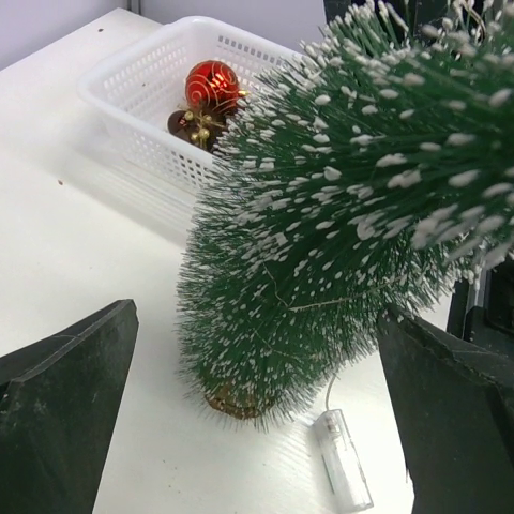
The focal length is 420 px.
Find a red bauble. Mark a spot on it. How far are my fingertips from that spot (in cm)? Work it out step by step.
Where the fingertips would meet: at (254, 311), depth ~ 14.9 cm
Red bauble: at (211, 88), depth ~ 55.7 cm
Ahead = object depth - fingertip depth = 55.7 - 14.9 = 40.8 cm
Right of the fingertips ~ -5.5 cm
Down from the fingertips ~ -24.5 cm
Total distance = sqrt(ahead**2 + right**2 + down**2) = sqrt(40.8**2 + (-5.5)**2 + (-24.5)**2) = 47.9 cm
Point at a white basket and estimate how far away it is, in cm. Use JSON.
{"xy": [135, 86], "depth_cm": 53.8}
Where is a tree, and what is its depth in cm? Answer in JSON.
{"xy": [390, 165], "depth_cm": 11.2}
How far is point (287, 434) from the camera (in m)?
0.367
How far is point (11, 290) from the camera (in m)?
0.409
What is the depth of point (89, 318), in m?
0.122
